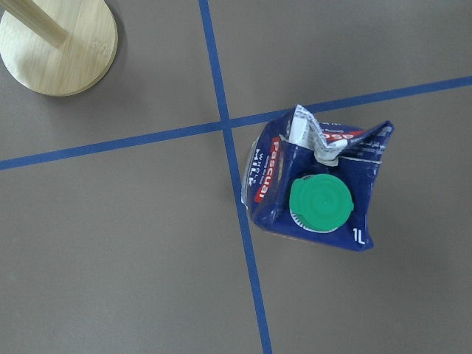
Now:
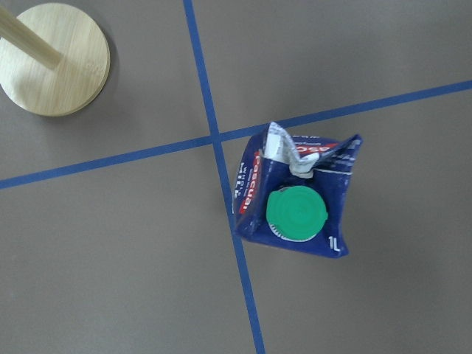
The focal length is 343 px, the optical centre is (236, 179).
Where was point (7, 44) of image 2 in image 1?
[10, 19]
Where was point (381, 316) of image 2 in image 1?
[389, 311]
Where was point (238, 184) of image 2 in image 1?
[253, 171]
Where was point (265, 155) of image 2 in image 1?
[289, 140]
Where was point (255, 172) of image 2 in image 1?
[273, 159]
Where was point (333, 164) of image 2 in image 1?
[361, 151]
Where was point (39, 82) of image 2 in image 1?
[43, 61]
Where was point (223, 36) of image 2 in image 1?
[237, 18]
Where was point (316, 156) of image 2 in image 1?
[344, 143]
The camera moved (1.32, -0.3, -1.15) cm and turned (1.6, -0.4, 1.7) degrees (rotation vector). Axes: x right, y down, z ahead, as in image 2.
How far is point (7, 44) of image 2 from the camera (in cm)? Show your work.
In image 1: (10, 19)
Lens distortion: small
With the camera's turn undone = (10, 19) rotated by (-1.6, 0.4, -1.7) degrees = (12, 38)
Disparity in y = 38 - 44 = -6 px, too small to triangulate
Estimated depth ≈ 39.5 cm
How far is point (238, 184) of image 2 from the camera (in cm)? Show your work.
In image 1: (253, 171)
Lens distortion: small
With the camera's turn undone = (253, 171) rotated by (-1.6, 0.4, -1.7) degrees = (255, 180)
Disparity in x = 255 - 238 = 17 px
Pixels from centre = 255 - 236 = 19 px
Depth = (focal length × move right - pixels from centre × move ahead) / disparity = (343 × 1.32 - 19 × (-1.15)) / 17 = (452.76 - (-21.85)) / 17 = 474.61 / 17 = 27.9 cm
